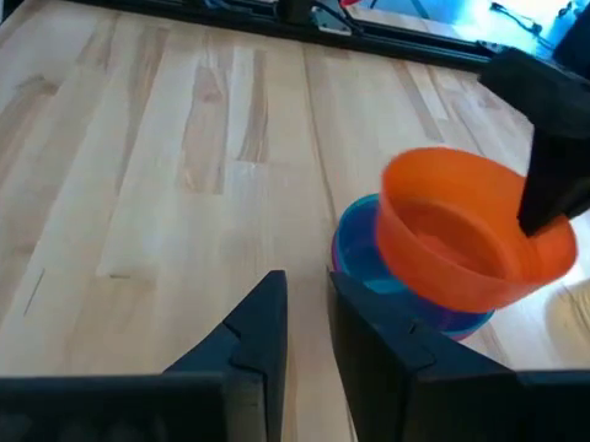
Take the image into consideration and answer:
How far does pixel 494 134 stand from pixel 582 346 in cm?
30.2

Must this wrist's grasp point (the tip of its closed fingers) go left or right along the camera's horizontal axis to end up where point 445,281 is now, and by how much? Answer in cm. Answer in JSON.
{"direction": "right", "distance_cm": 7.2}

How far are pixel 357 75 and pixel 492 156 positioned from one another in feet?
0.690

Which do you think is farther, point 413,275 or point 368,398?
point 413,275

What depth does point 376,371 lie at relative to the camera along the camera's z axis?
0.075m

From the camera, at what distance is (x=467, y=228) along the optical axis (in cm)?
28.1

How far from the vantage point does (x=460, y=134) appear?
52.2cm

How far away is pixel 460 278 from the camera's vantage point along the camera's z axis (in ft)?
0.682

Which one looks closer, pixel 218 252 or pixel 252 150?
pixel 218 252

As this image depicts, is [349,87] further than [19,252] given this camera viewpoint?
Yes

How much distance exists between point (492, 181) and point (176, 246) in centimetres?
23.3

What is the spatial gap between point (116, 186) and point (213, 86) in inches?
7.69

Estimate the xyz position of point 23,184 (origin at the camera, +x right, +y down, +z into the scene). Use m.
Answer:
(-0.223, -0.030, 0.318)

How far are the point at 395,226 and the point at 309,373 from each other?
0.389ft

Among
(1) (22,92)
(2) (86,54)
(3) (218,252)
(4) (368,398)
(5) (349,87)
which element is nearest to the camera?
(4) (368,398)

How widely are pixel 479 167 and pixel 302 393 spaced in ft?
0.622

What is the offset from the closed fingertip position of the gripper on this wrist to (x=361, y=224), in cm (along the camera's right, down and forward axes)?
(4.1, -1.7, 17.7)

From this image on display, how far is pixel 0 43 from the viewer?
44.0cm

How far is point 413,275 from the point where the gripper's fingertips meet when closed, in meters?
0.124

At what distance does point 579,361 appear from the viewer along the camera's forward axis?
1.070 ft

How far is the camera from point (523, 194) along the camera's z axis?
0.254 metres

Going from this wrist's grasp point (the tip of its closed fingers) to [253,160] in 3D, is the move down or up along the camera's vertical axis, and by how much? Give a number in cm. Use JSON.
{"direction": "up", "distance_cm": 8.0}

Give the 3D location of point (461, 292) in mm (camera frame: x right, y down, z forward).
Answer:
(88, 38, 214)

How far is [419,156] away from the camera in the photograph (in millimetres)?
266

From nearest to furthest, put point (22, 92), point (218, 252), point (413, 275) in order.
point (413, 275)
point (218, 252)
point (22, 92)

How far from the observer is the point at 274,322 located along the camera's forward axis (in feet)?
0.244

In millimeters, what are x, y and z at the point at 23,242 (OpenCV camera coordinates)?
(-199, 16, 284)
